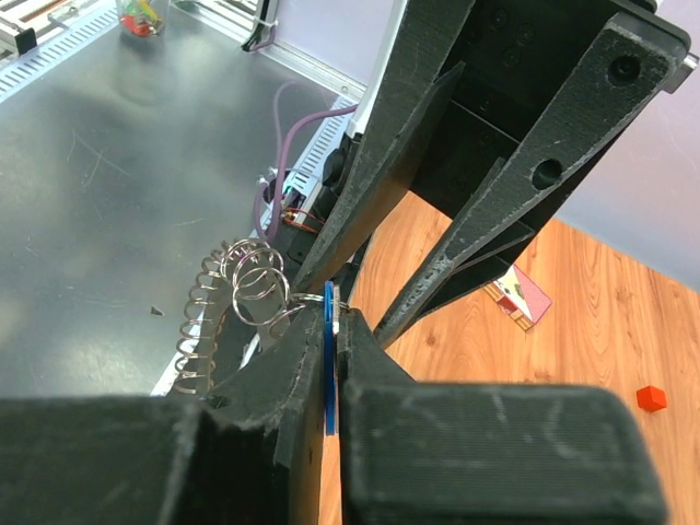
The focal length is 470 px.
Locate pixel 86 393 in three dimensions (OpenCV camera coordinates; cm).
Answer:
(-23.9, 11.9, 42.6)

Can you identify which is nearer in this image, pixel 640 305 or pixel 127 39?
pixel 127 39

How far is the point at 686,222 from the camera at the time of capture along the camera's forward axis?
0.815 meters

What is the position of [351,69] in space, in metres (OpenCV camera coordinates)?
(0.003, -0.335, 0.811)

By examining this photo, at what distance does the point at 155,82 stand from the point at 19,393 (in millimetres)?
447

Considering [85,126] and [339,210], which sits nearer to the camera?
[339,210]

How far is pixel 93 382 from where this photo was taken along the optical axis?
1.416ft

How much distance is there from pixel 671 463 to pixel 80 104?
2.959 feet

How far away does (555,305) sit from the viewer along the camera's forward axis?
2.299 feet

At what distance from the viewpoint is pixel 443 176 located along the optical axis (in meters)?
0.188

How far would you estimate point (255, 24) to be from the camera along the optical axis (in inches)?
30.42

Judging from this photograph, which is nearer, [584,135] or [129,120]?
[584,135]

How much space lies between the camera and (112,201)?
0.536 m

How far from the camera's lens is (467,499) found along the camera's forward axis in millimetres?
30

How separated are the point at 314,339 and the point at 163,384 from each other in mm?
393

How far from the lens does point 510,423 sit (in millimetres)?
33

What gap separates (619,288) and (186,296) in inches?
26.85
